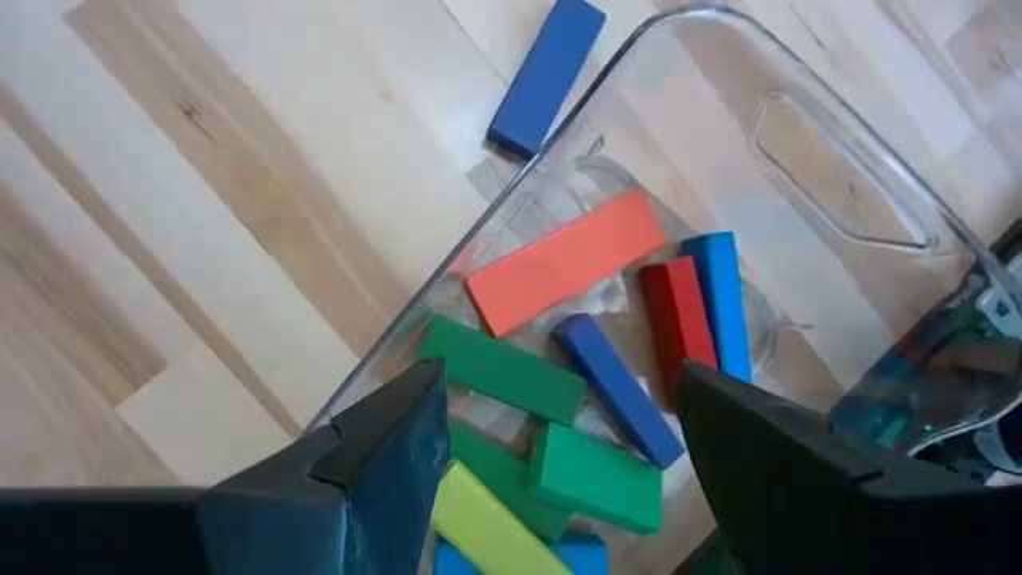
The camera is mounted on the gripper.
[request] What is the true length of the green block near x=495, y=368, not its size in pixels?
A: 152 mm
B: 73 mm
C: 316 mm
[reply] B: 73 mm
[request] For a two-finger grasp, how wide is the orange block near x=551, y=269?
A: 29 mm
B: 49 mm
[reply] A: 29 mm
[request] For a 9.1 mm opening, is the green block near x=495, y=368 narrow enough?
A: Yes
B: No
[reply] B: No
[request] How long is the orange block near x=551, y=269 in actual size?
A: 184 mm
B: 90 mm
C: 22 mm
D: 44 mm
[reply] B: 90 mm
